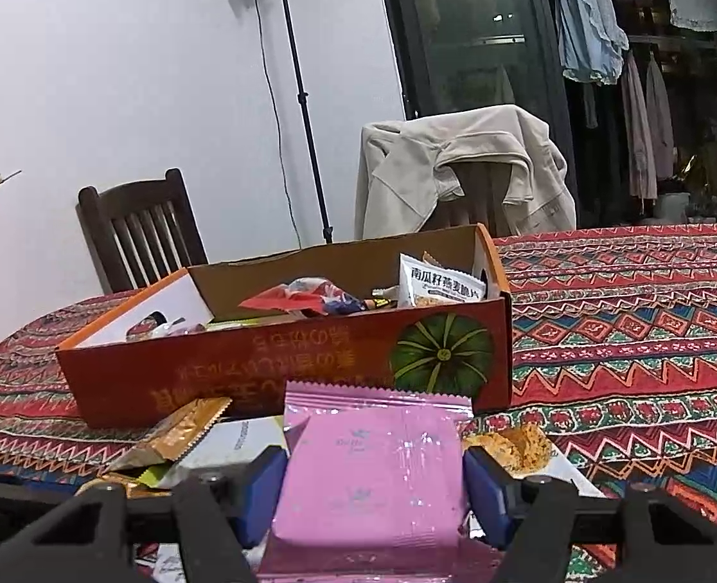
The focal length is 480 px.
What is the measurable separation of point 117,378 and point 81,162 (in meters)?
0.859

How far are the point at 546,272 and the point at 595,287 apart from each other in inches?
3.01

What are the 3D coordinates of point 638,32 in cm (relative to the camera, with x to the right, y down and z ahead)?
(170.9, -168.8, 229.5)

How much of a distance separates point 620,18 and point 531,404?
2.989 metres

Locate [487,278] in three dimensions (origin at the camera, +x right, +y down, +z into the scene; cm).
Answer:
(9.5, -1.0, 34.6)

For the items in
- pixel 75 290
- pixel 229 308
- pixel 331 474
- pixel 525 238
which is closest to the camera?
pixel 331 474

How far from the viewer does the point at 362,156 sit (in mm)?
1257

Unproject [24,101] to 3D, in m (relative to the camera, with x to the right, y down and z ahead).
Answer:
(-0.697, -0.420, 0.763)

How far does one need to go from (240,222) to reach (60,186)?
77.3cm

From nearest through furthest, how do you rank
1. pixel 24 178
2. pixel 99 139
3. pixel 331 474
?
pixel 331 474
pixel 24 178
pixel 99 139

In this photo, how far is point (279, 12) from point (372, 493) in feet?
6.665

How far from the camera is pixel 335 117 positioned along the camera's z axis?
1856 mm

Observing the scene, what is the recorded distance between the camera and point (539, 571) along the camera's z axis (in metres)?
0.056

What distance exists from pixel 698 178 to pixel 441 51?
2.533 meters

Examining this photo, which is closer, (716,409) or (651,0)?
(716,409)

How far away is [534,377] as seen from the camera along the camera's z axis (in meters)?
0.291

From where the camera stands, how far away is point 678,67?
2631 millimetres

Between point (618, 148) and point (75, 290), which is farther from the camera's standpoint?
point (618, 148)

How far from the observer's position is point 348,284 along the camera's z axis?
493 mm

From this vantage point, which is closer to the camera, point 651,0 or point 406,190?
point 406,190

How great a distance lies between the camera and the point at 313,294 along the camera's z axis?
0.954 feet

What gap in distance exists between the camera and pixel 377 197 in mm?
1219

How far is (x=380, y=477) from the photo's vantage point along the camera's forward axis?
0.123m
